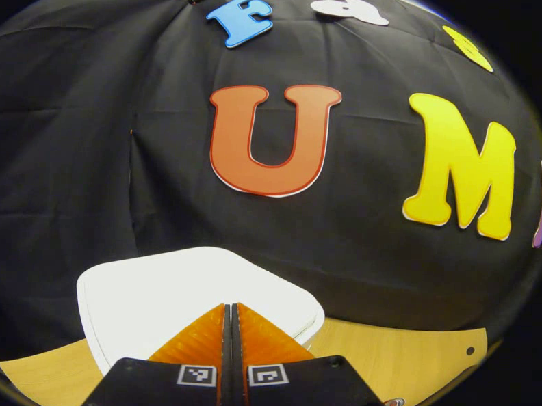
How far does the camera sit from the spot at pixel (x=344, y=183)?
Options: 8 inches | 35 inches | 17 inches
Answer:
17 inches
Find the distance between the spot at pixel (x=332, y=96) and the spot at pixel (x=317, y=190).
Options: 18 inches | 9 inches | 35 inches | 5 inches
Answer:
9 inches
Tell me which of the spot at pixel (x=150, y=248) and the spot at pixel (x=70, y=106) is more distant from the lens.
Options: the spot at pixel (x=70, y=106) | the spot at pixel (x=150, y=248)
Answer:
the spot at pixel (x=150, y=248)
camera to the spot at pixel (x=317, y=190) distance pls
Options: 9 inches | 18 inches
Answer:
18 inches
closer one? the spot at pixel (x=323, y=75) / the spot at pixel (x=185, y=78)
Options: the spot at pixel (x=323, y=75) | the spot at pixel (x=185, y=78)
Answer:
the spot at pixel (x=323, y=75)
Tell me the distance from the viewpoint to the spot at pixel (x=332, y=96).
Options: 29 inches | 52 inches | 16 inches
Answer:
16 inches
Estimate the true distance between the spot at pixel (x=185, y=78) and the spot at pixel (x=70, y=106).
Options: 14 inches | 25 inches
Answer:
14 inches
